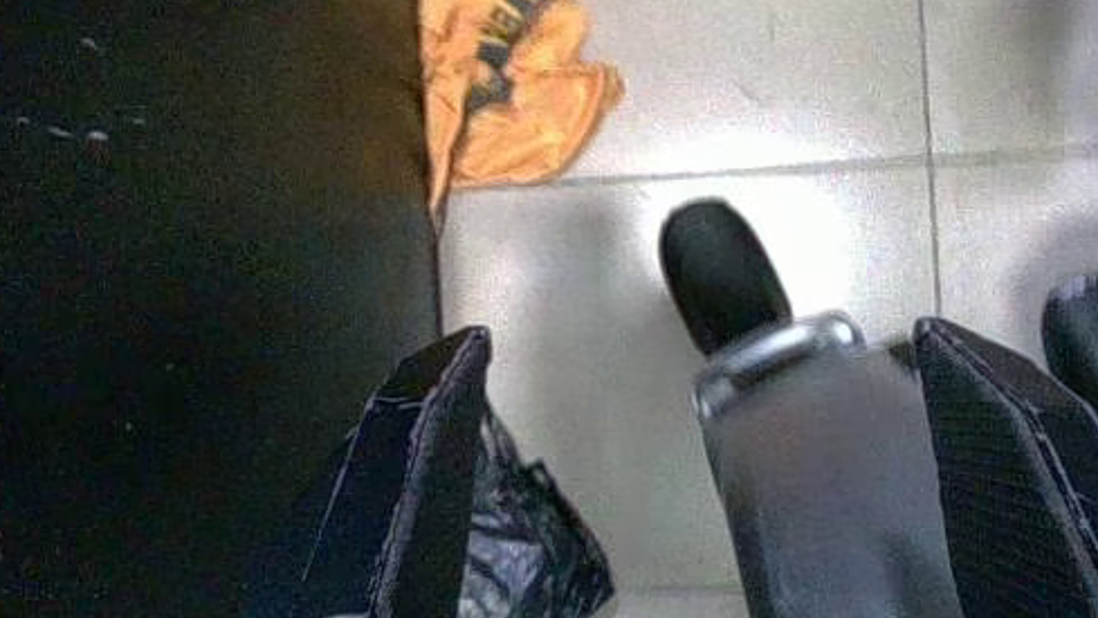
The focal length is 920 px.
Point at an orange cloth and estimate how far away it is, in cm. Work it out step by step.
Location: (517, 104)
Edge pixels: (426, 85), (616, 74)
Apparent size = √((616 - 426)² + (85 - 74)²) = 190 px
Real size ≈ 13.0 cm
Distance from the camera = focal length · real size / apparent size = 920 · 13.0 / 190 = 62.9 cm
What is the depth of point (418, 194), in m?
0.597
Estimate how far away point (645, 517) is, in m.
0.640
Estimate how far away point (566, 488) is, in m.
0.645
